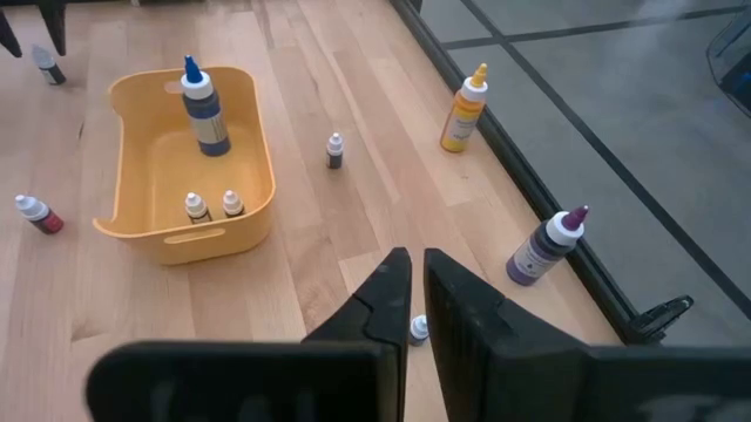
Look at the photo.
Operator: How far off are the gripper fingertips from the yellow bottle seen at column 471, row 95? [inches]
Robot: 14.3 inches
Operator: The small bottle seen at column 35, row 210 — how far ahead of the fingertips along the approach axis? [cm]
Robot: 22.4 centimeters
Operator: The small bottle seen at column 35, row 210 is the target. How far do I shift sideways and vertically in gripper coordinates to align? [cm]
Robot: Left: 31.7 centimeters and down: 6.5 centimeters
